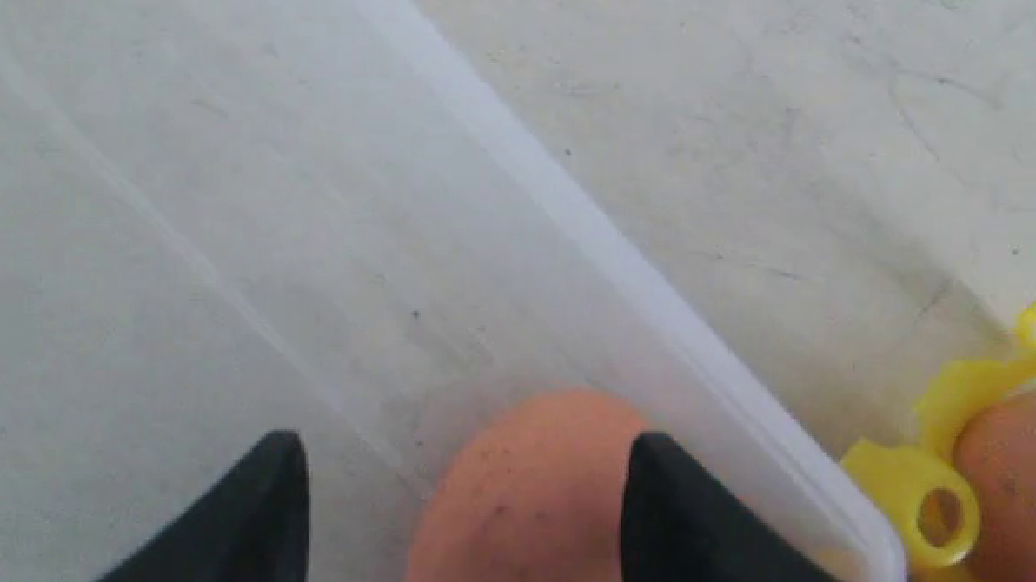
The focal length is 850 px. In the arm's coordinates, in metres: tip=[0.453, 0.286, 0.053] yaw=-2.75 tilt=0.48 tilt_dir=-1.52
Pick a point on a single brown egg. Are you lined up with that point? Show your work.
Single brown egg: at (515, 581)
Where the gripper would land: (454, 475)
Offset right in the picture ≈ 0.009 m
Offset up in the picture ≈ -0.013 m
Picture right, in the arm's axes = (cos(yaw), sin(yaw)) = (cos(-2.75), sin(-2.75)) = (-0.924, -0.382)
Picture up, in the arm's axes = (-sin(yaw), cos(yaw)) = (0.382, -0.924)
Move = offset right × picture right + offset up × picture up = 0.009 × (-0.924, -0.382) + (-0.013) × (0.382, -0.924) = (-0.013, 0.009) m
Goal = tip + move = (0.453, 0.286) + (-0.013, 0.009) = (0.440, 0.295) m
Length of the move = √((-0.013)² + 0.009²) = 0.016 m
Lined up (within 0.02 m)? 0.016 < 0.02, so yes
